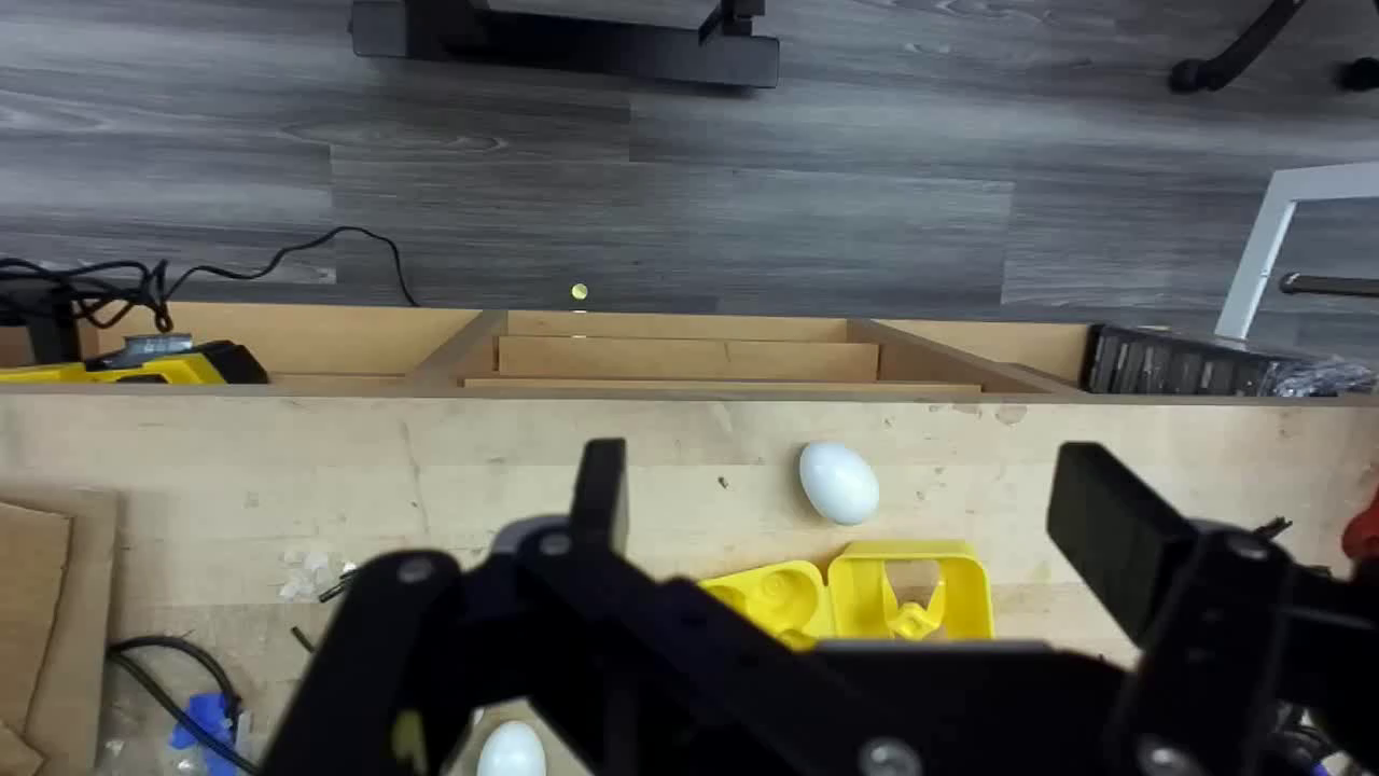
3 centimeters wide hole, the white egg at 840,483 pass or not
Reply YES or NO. NO.
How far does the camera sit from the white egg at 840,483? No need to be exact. Around 52 centimeters.
